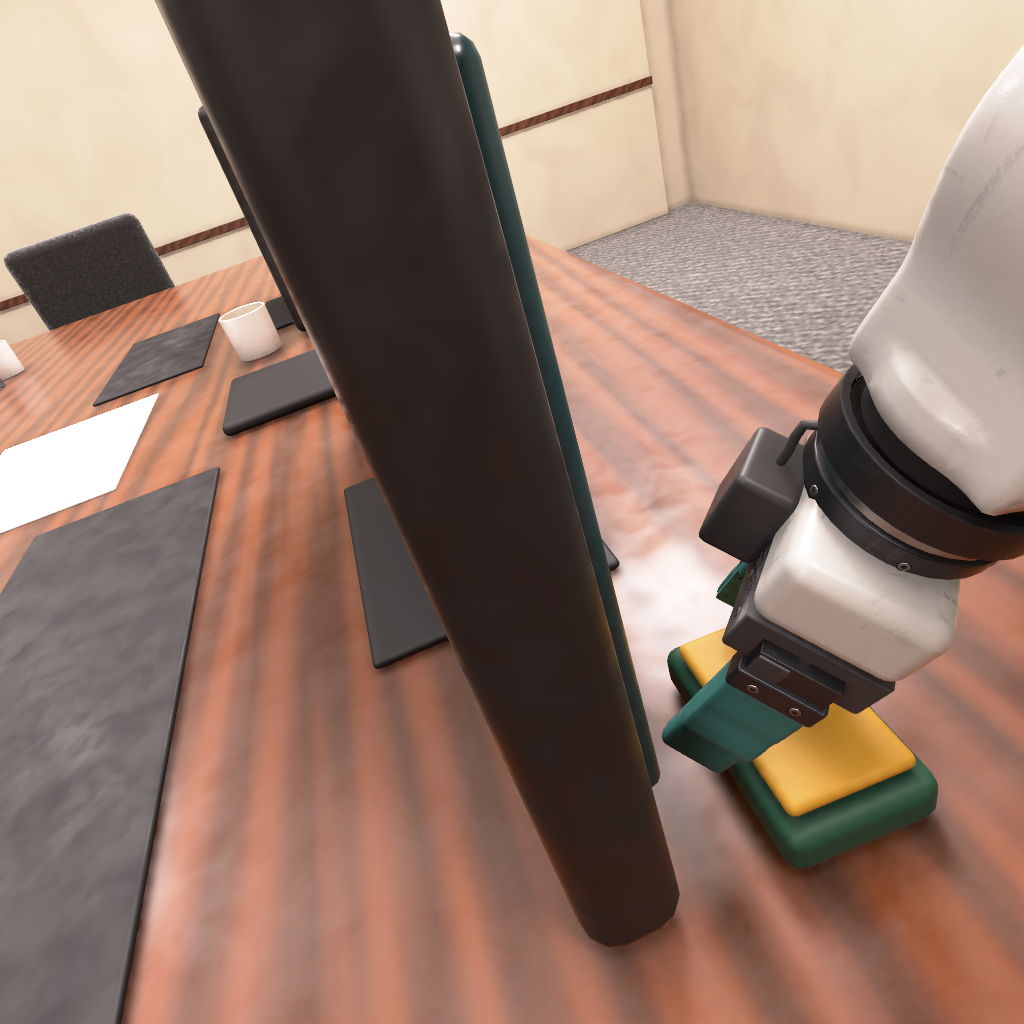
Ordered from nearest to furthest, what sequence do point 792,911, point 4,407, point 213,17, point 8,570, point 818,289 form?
1. point 213,17
2. point 792,911
3. point 8,570
4. point 4,407
5. point 818,289

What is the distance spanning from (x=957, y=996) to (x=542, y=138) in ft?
13.632

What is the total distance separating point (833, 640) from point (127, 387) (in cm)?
130.1

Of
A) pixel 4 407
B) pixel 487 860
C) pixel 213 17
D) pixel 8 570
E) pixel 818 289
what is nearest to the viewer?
pixel 213 17

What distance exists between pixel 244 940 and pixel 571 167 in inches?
164.23

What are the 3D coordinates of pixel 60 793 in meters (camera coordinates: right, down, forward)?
(-0.285, 0.178, 0.426)

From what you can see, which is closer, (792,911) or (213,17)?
(213,17)

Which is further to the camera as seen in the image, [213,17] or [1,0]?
[1,0]

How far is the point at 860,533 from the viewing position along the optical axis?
7.57 inches

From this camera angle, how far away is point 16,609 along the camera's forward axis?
0.641 m

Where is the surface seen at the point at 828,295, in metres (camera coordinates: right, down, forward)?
(1.201, -0.821, 2.560)

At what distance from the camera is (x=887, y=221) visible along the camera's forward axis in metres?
2.832

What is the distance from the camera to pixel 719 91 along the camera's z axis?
3.552 m

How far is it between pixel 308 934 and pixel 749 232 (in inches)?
147.39

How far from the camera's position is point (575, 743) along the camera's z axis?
19.7 cm

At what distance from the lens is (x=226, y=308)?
5.163 ft

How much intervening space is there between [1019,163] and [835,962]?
266 mm

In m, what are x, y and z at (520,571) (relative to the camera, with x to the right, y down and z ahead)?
(0.002, 0.014, 0.160)

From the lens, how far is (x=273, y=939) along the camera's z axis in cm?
31.8

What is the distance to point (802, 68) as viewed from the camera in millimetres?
2949

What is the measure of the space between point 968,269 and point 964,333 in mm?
15

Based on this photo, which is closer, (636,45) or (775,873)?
(775,873)

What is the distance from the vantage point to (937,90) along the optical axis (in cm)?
239.5
